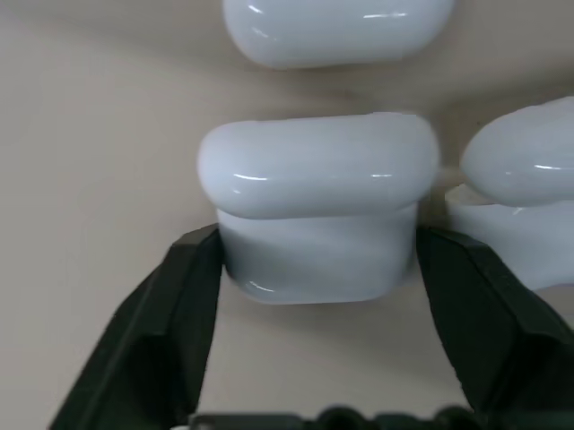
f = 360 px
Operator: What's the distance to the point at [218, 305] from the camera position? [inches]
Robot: 3.6 inches.
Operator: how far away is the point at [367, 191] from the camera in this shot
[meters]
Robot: 0.072 meters.
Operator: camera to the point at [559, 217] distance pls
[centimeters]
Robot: 8.0 centimeters.
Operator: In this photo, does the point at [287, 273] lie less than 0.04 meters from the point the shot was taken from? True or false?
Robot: False.
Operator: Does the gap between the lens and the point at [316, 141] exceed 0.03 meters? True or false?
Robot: True.
